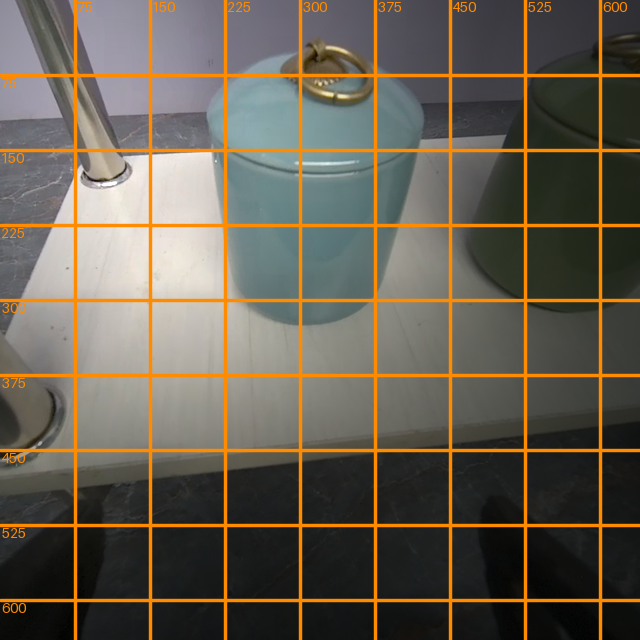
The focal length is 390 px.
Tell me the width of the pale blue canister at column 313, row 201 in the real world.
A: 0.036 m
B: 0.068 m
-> B
